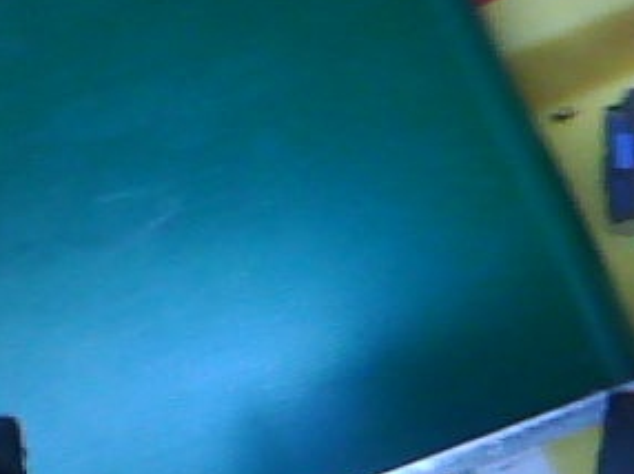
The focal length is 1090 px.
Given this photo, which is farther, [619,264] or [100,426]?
[619,264]

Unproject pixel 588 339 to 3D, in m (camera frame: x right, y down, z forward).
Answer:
(0.051, 0.019, 0.206)

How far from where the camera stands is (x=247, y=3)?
22.1 cm

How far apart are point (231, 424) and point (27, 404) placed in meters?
0.04

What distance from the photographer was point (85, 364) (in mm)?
213

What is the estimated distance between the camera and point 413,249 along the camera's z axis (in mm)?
211

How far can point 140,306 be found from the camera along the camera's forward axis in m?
0.21

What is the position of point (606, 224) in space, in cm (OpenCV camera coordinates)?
(7.3, -0.3, 27.7)

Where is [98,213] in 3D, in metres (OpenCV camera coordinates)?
(-0.044, -0.005, 0.217)

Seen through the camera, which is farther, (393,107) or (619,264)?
(619,264)

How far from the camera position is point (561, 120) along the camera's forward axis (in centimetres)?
28.2

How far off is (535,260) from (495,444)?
3.5cm

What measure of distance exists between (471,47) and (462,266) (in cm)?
4.4

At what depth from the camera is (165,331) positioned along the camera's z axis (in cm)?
21.3

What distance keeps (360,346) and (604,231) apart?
0.10m

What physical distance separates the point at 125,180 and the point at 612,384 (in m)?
0.10

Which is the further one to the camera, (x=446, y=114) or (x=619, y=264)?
(x=619, y=264)

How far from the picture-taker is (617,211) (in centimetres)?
25.7

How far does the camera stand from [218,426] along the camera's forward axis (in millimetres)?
209

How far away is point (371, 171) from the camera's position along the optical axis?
21.4 cm

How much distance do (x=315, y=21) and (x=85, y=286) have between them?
70 mm
